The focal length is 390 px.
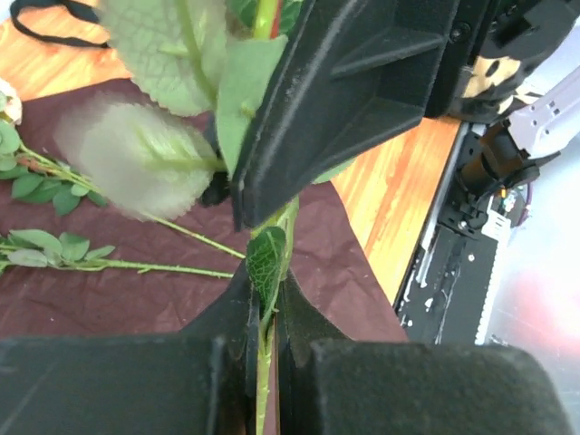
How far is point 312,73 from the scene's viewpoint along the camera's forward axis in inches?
3.15

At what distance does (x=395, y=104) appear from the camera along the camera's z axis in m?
0.12

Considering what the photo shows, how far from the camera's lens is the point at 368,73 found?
0.362ft

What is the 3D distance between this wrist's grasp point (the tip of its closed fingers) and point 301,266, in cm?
39.1

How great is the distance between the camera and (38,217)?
1.549ft

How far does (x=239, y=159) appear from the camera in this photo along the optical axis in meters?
0.08

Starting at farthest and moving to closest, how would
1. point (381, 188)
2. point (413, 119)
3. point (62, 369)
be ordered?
point (381, 188), point (413, 119), point (62, 369)

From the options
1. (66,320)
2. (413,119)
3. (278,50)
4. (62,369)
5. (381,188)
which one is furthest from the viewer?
(381,188)

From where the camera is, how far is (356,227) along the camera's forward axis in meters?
0.58

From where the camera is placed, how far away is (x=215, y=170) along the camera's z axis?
0.09 m

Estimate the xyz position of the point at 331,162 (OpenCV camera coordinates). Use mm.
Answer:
(11, -14, 102)

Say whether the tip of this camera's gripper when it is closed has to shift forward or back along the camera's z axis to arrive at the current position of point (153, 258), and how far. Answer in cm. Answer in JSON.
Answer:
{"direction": "forward", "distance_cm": 34.1}

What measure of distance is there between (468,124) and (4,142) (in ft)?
2.35

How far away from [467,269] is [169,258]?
0.43 m

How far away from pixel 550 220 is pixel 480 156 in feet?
0.64

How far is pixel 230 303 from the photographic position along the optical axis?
9.9 cm

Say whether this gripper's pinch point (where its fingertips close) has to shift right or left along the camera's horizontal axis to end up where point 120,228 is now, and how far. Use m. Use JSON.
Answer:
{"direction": "left", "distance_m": 0.210}

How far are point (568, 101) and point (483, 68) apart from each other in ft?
0.61

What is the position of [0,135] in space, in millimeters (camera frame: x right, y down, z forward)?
(-348, -99, 448)

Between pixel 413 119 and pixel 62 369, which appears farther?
pixel 413 119

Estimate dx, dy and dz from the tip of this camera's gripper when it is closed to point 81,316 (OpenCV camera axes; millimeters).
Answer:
(-237, 97, 295)

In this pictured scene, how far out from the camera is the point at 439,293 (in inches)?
22.56

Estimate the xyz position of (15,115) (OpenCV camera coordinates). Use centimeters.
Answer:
(-36.1, -13.4, 49.3)

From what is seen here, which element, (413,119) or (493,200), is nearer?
(413,119)

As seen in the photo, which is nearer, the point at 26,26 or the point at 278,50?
the point at 278,50

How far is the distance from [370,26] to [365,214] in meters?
0.51

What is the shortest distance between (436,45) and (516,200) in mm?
655
